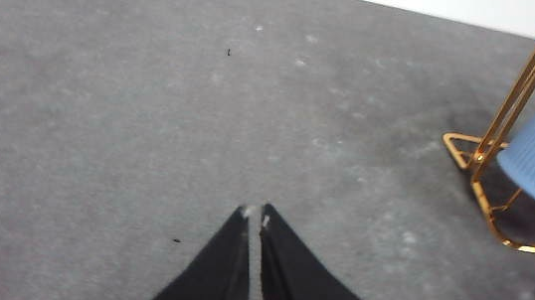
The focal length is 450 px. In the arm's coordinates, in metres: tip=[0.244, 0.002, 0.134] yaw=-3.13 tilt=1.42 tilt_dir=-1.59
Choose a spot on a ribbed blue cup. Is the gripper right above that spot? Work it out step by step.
Ribbed blue cup: at (533, 160)
Spot straight below the gripper: below the picture
Error right in the picture ≈ 0.189 m
Error up in the picture ≈ 0.143 m
Picture right, in the arm's axes = (cos(yaw), sin(yaw)) = (cos(-3.13), sin(-3.13)) = (-1.000, -0.012)
Picture up, in the arm's axes = (-sin(yaw), cos(yaw)) = (0.012, -1.000)
Move = error right * picture right + error up * picture up = 0.189 * (-1.000, -0.012) + 0.143 * (0.012, -1.000) = (-0.187, -0.145) m
Target = tip + move = (0.244, 0.002) + (-0.187, -0.145) = (0.057, -0.143) m
Length of the move = sqrt((-0.187)^2 + (-0.145)^2) = 0.237 m
Lined up (within 0.02 m)? 0.237 >= 0.02, so no
